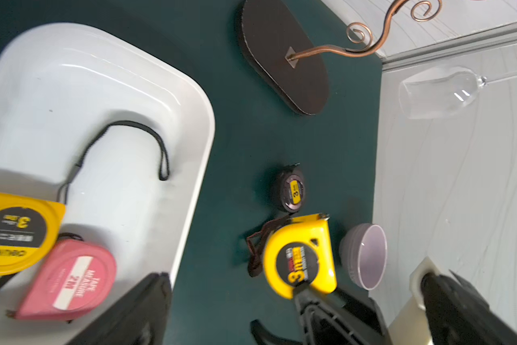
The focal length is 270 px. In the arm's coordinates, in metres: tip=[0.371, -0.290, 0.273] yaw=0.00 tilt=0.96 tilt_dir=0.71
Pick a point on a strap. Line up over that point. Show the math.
Strap: pixel (63, 190)
Spot straight below the gripper: (109, 212)
Gap right in the picture ~ -0.036 m
Gap up in the picture ~ 0.023 m
Picture right, in the arm's axes = (cos(yaw), sin(yaw)) = (cos(0.00), sin(0.00)) = (1.000, 0.000)
Picture up, in the arm's axes = (-sin(yaw), cos(yaw)) = (0.000, 1.000)
Move = gap right * picture right + gap up * picture up = -0.036 * (1.000, 0.000) + 0.023 * (0.000, 1.000) = (-0.036, 0.023) m
Target = tip + move = (0.371, -0.290) + (-0.036, 0.023) = (0.335, -0.267) m
Distance to move = sqrt((-0.036)**2 + 0.023**2) = 0.043 m
Lined up already (within 0.02 m)? 0.043 >= 0.02, so no
